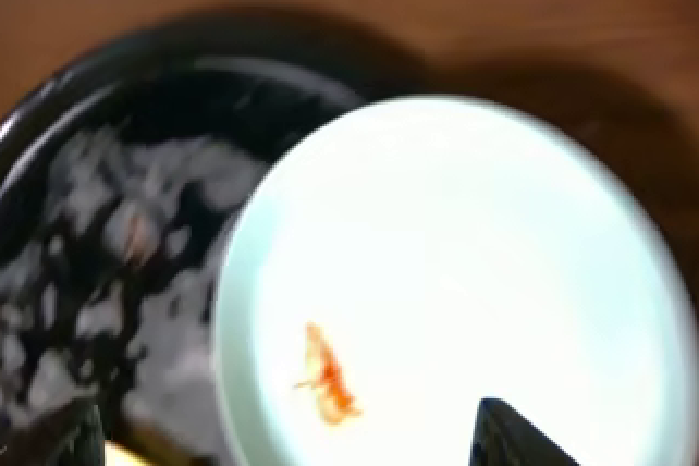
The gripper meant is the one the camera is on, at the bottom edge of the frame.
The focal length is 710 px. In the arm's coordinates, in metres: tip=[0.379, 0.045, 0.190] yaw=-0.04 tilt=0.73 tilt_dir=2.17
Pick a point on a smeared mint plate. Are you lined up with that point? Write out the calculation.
Smeared mint plate: pixel (460, 336)
Going straight down, the gripper lands at: (515, 360)
Error right in the image ≈ -0.019 m
Error up in the image ≈ 0.007 m
Image right, in the arm's axes = (cos(yaw), sin(yaw)) = (cos(-0.04), sin(-0.04)) = (0.999, -0.040)
Image up, in the arm's axes = (-sin(yaw), cos(yaw)) = (0.040, 0.999)
Move = error right · image right + error up · image up = -0.019 · (0.999, -0.040) + 0.007 · (0.040, 0.999) = (-0.019, 0.008) m
Goal = tip + move = (0.379, 0.045) + (-0.019, 0.008) = (0.360, 0.053) m
Distance to move = √((-0.019)² + 0.008²) = 0.021 m
Lined up (within 0.02 m)? 0.021 ≥ 0.02, so no
